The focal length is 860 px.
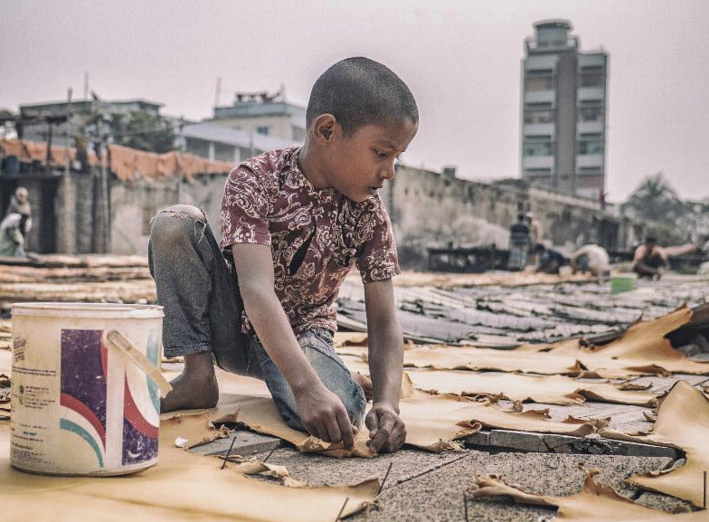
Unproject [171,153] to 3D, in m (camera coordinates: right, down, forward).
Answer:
(-2.09, -1.23, 9.96)

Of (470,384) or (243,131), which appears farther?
(243,131)

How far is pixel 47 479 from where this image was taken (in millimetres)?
1391

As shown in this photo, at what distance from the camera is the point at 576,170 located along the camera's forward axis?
594cm

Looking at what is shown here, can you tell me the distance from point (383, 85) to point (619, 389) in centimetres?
124

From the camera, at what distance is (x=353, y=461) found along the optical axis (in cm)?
160

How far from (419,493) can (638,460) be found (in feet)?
1.63

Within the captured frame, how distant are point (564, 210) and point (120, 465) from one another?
10.2m

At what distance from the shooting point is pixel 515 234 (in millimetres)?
11582

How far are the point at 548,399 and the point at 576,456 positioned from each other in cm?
60

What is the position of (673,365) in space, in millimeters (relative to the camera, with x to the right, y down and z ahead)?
(1107, 361, 2971)

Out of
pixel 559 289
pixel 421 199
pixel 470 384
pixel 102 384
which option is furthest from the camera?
pixel 421 199

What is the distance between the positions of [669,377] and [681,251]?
30.5 ft

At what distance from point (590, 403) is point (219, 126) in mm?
8032

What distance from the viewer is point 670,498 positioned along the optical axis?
4.46 ft

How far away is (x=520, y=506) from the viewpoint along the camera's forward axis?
132 centimetres

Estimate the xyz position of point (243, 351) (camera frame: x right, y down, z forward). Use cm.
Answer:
(-27, 22, 216)

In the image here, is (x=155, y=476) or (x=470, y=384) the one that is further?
(x=470, y=384)

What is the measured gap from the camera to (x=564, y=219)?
1194cm

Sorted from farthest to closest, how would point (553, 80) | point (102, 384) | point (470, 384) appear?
point (553, 80) > point (470, 384) > point (102, 384)

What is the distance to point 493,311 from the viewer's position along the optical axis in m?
4.61

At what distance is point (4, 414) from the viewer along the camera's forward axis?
1884 mm

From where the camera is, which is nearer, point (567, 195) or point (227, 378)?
point (227, 378)
